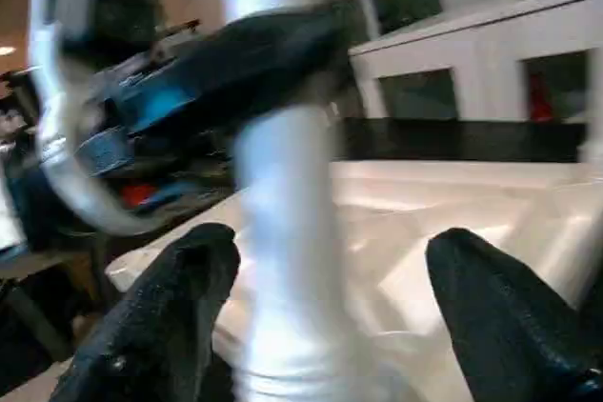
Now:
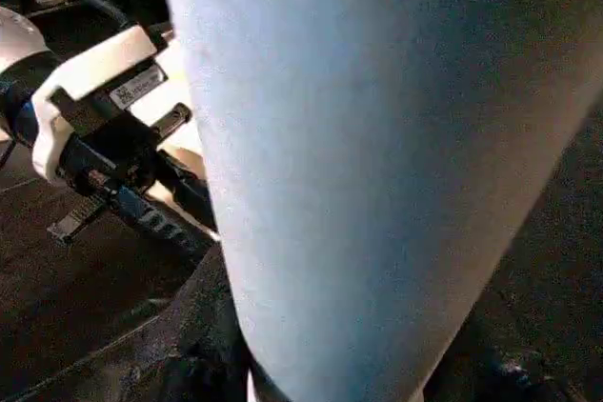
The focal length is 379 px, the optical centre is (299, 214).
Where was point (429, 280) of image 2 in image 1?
out of view
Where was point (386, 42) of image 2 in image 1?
out of view
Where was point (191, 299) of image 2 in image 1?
on the gripper
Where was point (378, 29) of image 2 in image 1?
out of view
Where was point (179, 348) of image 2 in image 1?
on the gripper
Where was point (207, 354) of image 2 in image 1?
on the gripper
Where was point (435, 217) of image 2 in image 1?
out of view
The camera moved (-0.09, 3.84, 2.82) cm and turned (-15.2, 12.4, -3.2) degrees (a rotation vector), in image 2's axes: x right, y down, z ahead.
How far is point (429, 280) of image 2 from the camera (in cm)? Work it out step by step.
Match in image 1: out of view, so can't triangulate
Depth by eye ≈ 5.5 cm
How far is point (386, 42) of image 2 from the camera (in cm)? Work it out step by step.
Match in image 1: out of view, so can't triangulate
Depth by eye ≈ 3.6 cm
